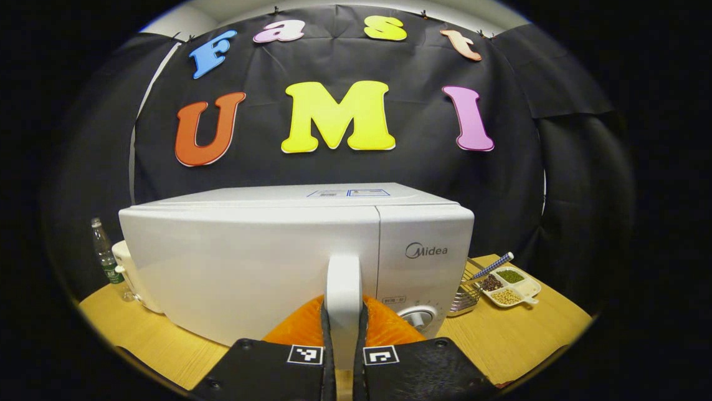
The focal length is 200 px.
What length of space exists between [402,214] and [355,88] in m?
0.638

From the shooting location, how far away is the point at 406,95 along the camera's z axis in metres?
0.605

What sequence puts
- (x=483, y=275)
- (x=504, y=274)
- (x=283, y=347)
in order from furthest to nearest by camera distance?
(x=504, y=274) → (x=483, y=275) → (x=283, y=347)

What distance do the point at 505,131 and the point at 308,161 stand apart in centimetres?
74.5

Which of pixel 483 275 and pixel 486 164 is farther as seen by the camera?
pixel 486 164

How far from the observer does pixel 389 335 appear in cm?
8.4

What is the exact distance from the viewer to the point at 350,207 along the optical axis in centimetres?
13.2

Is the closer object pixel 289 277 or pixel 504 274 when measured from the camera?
pixel 289 277

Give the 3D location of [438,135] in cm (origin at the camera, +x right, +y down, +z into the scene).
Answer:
(29.3, -26.3, 62.5)

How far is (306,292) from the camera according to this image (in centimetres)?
13.0

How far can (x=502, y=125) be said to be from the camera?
1.855ft

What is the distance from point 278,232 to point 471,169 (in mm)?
686

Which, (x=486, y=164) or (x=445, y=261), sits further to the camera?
(x=486, y=164)

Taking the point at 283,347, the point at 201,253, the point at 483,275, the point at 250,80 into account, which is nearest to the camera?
the point at 283,347

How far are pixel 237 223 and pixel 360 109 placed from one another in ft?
1.963

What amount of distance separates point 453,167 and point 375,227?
62.4cm

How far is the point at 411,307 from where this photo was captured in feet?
0.444

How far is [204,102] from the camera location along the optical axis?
0.486 metres

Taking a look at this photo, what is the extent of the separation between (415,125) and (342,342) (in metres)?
0.683

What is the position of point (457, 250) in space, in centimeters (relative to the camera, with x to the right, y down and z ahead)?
(7.5, 4.1, 12.9)

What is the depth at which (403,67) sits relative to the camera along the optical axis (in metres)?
0.593

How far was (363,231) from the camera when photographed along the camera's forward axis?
0.125 m

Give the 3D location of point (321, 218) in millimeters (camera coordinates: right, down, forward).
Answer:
(-22, 13, 125)
